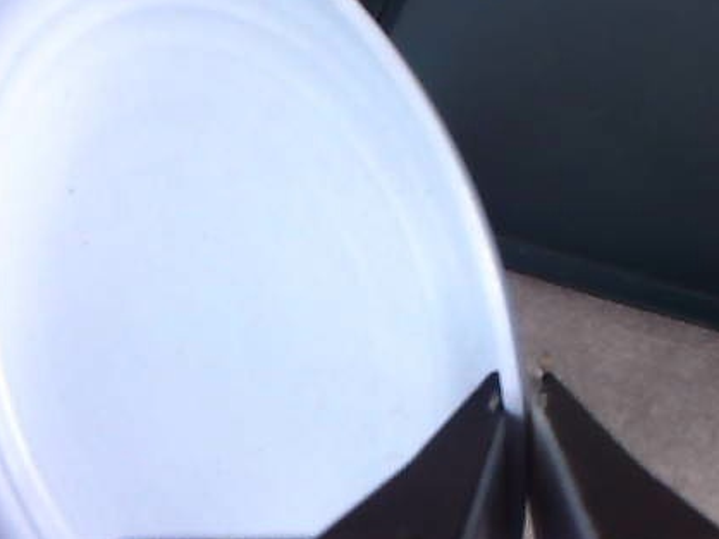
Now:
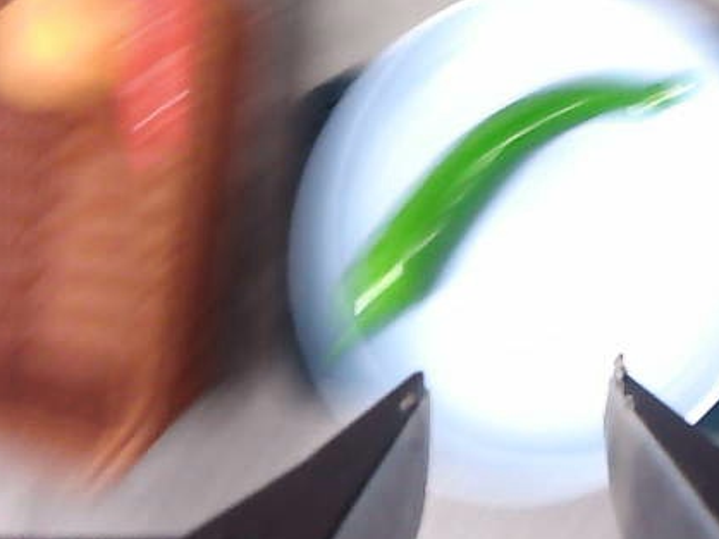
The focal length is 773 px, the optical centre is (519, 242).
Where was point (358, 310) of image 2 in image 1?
hidden
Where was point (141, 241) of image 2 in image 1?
hidden
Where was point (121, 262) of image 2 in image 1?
hidden
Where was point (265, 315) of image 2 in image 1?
hidden
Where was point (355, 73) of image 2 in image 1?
out of view
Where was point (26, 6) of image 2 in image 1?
out of view
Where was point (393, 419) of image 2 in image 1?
on the gripper
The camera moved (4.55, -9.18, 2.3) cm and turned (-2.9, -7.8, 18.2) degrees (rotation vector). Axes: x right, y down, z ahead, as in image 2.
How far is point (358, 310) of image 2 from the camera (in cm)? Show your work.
Match in image 1: hidden, so can't triangulate
Estimated depth: about 33.1 cm
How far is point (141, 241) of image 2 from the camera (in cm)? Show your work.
Match in image 1: hidden, so can't triangulate
Estimated depth: about 41.4 cm
